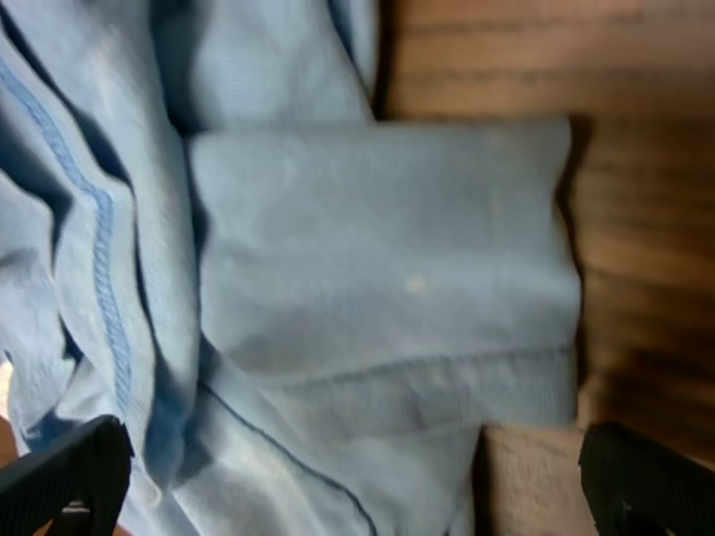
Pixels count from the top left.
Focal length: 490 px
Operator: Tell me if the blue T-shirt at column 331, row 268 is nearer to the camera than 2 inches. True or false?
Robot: False
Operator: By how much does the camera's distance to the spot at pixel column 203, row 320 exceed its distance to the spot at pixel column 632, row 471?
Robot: About 1.3 inches
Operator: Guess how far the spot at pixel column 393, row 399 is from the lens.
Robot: About 4.1 inches
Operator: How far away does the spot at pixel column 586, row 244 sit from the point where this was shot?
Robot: About 3.8 inches
